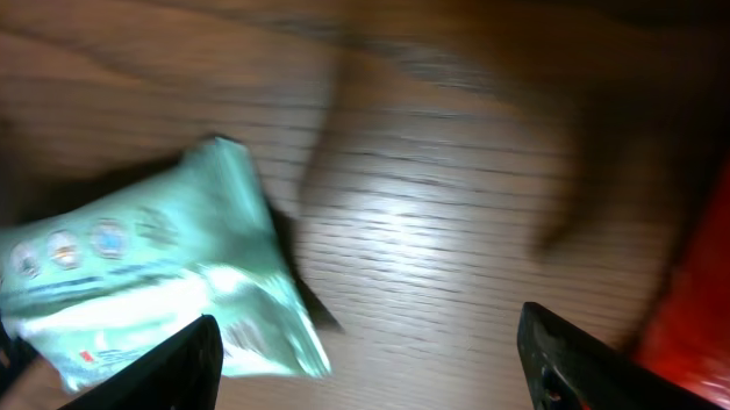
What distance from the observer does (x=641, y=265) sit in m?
0.100

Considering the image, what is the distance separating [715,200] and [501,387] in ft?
0.291

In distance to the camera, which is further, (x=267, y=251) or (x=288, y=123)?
(x=267, y=251)

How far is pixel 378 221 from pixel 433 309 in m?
0.037

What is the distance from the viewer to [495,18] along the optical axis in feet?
0.261

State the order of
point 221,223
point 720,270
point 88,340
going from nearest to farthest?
point 720,270
point 221,223
point 88,340

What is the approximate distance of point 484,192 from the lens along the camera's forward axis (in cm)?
10.0

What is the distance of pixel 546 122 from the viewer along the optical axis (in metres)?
0.088

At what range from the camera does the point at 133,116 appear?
113 millimetres

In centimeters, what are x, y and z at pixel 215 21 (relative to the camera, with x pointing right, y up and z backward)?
(-3.7, 4.6, -9.3)

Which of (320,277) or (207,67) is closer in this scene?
(207,67)

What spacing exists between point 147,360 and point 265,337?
71 mm

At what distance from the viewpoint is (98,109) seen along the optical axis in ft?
0.375

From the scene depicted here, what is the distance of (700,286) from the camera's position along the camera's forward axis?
0.094 m

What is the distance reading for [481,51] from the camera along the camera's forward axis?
0.083 meters

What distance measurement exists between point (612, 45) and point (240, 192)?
0.331 ft

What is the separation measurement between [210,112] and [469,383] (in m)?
0.128

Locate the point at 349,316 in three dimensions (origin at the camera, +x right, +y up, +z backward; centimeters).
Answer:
(-0.6, -4.0, -13.5)

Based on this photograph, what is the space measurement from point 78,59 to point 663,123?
0.152m

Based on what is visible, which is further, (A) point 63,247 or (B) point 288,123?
(A) point 63,247

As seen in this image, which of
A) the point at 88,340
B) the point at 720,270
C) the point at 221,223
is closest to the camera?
the point at 720,270

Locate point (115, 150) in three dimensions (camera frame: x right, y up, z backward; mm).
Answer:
(-81, 18, -121)

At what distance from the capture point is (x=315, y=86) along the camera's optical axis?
9.6 cm
